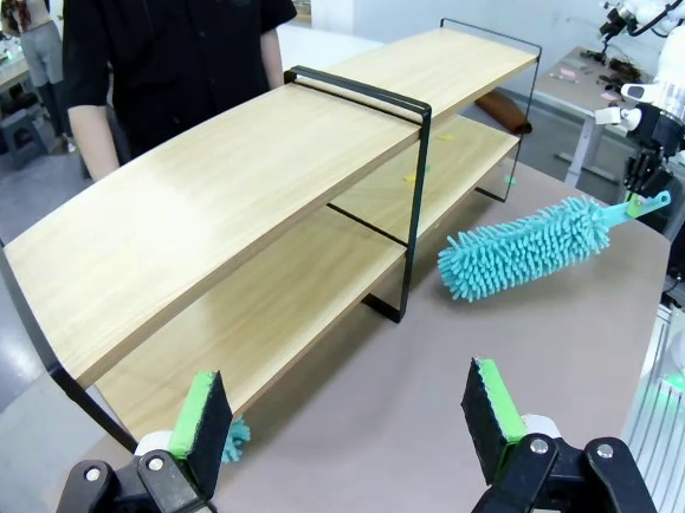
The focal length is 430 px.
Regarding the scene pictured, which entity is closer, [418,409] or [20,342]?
[418,409]

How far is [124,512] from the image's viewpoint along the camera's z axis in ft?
0.276

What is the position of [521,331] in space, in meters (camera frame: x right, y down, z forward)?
(0.292, 0.121, 0.653)

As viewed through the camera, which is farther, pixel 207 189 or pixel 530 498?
pixel 207 189

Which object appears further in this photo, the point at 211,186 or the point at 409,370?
the point at 409,370

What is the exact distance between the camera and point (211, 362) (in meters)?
0.442

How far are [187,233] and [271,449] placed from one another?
34.6cm

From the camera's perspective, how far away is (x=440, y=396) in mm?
579

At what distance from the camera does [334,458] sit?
1.703ft

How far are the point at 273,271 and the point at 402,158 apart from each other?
323mm

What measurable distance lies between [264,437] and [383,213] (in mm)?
357

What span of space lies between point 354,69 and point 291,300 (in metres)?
0.329

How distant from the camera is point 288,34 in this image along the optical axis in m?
1.826

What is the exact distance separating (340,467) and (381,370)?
0.160 m

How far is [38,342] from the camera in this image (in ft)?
0.748

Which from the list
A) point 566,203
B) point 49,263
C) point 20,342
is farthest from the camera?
point 20,342

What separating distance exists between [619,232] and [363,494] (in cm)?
77.2

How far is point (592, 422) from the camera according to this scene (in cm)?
52.8

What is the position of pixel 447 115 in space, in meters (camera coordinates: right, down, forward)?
(0.124, -0.167, 0.478)

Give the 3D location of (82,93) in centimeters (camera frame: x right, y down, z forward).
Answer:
(-49.4, -31.3, 67.2)

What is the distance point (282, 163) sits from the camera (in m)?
0.380

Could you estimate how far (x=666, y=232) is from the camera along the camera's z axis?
155.9 centimetres

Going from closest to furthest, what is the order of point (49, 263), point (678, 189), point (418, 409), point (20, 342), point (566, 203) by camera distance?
point (49, 263) → point (418, 409) → point (566, 203) → point (20, 342) → point (678, 189)
